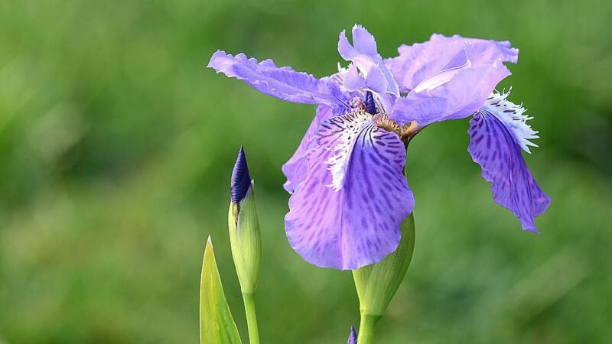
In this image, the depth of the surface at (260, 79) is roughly 373 mm.
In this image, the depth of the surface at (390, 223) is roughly 355 mm.
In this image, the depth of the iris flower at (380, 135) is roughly 377 mm.
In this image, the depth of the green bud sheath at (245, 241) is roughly 401 mm.
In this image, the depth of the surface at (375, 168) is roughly 368 mm.
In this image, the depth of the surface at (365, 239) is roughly 353 mm.
